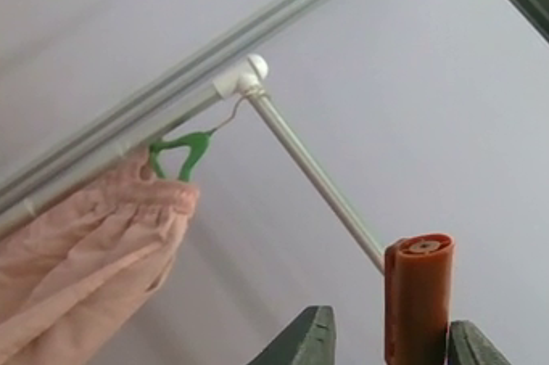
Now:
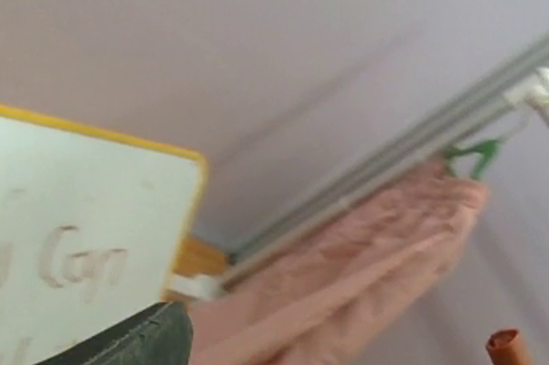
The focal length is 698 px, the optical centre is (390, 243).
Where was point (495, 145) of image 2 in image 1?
[205, 138]
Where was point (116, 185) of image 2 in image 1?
out of view
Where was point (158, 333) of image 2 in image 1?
on the gripper
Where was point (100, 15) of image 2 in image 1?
out of view
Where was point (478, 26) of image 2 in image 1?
[179, 4]
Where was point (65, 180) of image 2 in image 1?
out of view
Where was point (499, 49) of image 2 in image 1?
[204, 29]
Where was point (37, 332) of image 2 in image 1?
out of view
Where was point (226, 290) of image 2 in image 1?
out of view
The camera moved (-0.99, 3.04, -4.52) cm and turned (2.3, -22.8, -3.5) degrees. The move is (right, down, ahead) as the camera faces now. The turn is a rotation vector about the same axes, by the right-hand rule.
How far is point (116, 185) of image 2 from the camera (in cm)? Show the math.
Match in image 1: out of view, so can't triangulate
Estimated depth ≈ 51.0 cm
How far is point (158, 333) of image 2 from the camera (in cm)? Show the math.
Match in image 1: it moves with the camera, so can't triangulate
Estimated depth ≈ 13.2 cm
